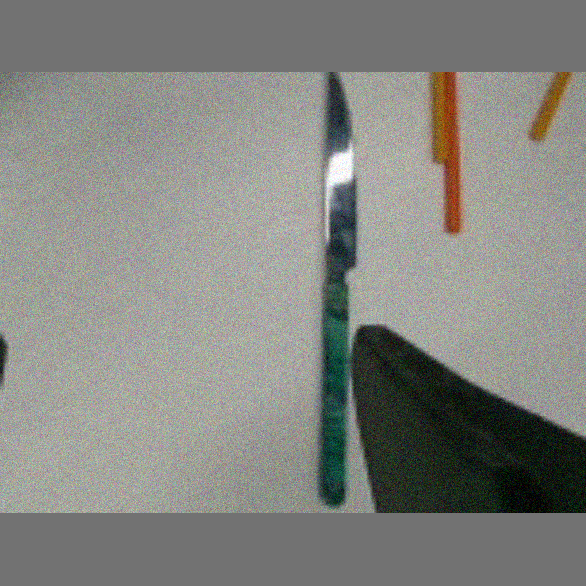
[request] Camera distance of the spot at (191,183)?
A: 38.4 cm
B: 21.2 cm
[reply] A
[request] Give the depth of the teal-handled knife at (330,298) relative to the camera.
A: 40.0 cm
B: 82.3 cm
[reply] A
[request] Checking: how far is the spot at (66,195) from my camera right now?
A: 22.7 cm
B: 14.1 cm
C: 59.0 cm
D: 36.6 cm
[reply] D
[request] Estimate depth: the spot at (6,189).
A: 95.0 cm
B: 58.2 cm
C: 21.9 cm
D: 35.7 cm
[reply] D
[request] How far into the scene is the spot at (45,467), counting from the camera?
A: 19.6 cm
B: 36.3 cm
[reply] B
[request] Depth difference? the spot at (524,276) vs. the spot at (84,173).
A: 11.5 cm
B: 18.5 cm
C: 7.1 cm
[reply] C
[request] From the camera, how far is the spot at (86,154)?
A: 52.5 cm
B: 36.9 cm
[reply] B
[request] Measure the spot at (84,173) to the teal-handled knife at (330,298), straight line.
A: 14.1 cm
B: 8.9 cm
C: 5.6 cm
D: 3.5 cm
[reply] A
